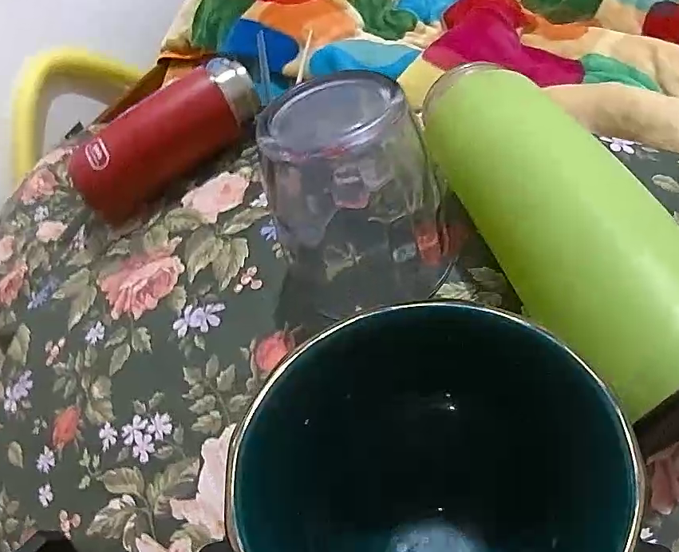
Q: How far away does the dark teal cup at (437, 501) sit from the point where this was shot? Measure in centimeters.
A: 11.7 cm
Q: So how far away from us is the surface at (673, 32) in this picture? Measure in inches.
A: 18.9 in
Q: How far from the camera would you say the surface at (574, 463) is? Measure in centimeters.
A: 8.7 cm
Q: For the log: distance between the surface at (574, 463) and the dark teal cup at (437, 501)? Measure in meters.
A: 0.043 m
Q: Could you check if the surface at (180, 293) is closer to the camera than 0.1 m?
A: No
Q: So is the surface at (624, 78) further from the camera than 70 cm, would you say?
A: No
